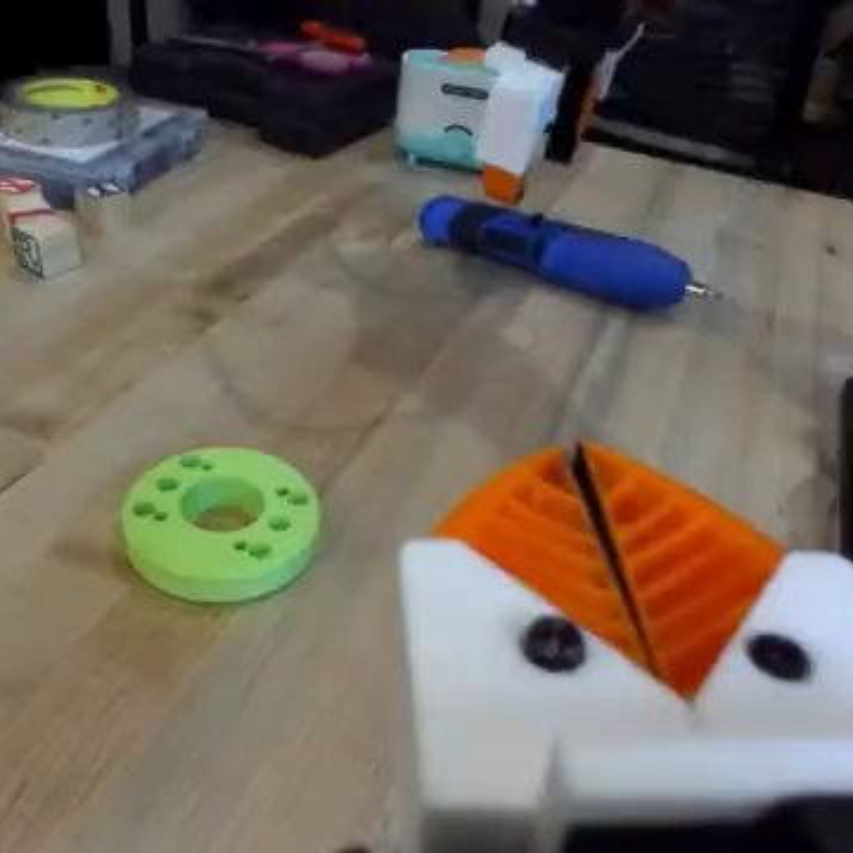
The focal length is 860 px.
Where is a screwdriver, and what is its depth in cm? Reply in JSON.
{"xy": [621, 271], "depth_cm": 60.3}
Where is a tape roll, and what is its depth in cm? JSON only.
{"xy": [65, 110], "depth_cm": 68.1}
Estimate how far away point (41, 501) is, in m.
0.409
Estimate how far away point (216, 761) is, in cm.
31.0
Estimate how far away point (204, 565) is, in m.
0.362
